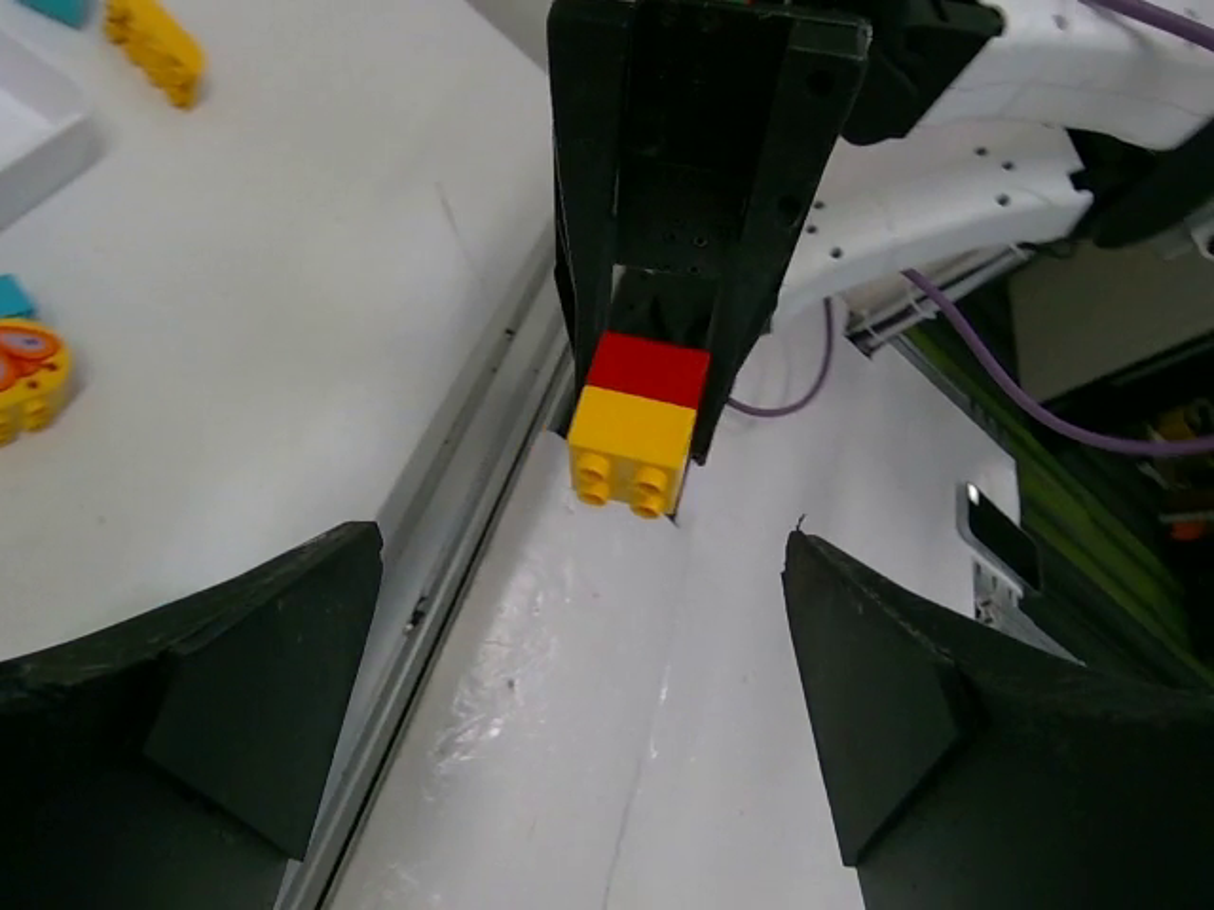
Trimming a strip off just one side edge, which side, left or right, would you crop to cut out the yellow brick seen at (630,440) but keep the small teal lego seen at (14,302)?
right

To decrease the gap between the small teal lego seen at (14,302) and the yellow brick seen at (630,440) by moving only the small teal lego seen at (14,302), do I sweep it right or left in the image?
right

